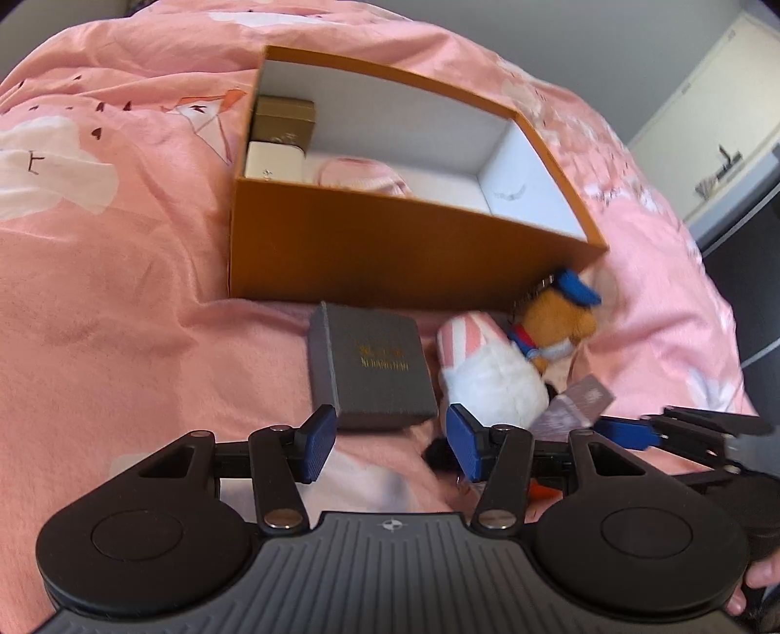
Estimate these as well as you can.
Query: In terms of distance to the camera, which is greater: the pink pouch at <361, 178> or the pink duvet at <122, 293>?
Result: the pink pouch
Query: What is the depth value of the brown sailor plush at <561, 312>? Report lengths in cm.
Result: approximately 26.9 cm
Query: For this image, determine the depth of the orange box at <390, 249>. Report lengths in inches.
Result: approximately 9.1 in
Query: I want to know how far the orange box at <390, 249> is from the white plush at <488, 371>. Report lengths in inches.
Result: approximately 4.1 in
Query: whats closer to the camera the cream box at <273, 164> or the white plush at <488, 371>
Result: the white plush
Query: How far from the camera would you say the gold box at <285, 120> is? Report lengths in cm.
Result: approximately 29.3 cm
